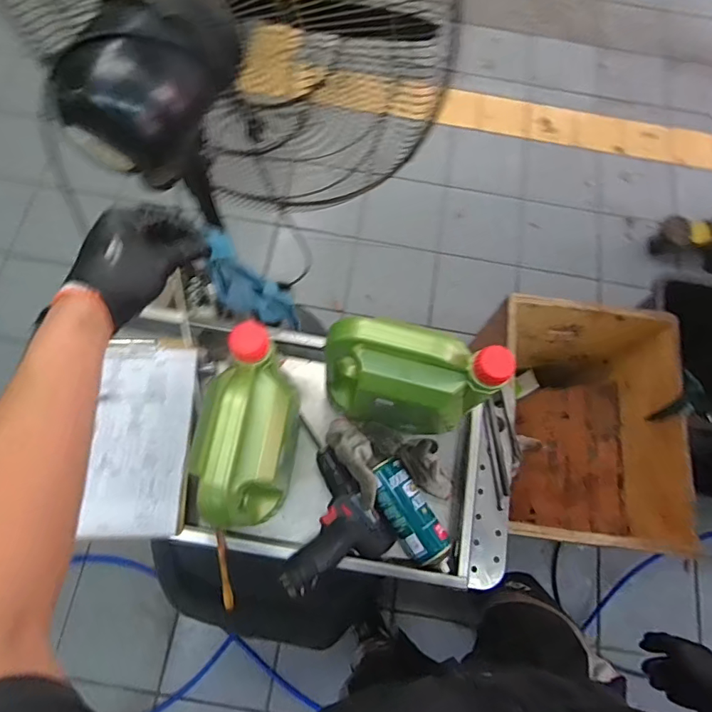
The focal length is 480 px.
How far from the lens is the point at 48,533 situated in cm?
33.9

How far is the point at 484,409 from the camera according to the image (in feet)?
2.736

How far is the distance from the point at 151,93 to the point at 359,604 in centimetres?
133.1

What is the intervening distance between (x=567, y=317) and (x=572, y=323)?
0.061 ft

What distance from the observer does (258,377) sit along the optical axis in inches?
22.98

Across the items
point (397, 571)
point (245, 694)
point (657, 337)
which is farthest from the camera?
point (245, 694)

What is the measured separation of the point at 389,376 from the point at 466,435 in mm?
272

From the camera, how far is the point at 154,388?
31.08 inches

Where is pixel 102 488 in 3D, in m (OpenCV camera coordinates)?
(-0.384, 0.201, 0.724)

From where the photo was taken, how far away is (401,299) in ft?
6.192

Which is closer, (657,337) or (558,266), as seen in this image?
(657,337)

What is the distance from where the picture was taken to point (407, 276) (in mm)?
1891

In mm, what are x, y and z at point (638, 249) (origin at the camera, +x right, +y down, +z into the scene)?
(1201, -453, 2034)

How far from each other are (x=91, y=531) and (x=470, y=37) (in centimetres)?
252.9

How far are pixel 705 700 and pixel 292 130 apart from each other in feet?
3.172

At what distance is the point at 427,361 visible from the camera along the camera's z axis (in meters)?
0.572

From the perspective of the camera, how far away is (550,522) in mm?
1292

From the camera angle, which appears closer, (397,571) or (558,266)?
(397,571)

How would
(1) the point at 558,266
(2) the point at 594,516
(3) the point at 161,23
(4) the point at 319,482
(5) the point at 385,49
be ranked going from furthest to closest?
(1) the point at 558,266 → (2) the point at 594,516 → (4) the point at 319,482 → (5) the point at 385,49 → (3) the point at 161,23

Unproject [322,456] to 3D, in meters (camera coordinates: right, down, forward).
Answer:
(-0.055, 0.165, 0.782)

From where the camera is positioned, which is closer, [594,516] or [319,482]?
[319,482]

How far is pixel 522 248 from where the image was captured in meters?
1.973

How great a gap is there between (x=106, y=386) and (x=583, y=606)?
59.61 inches
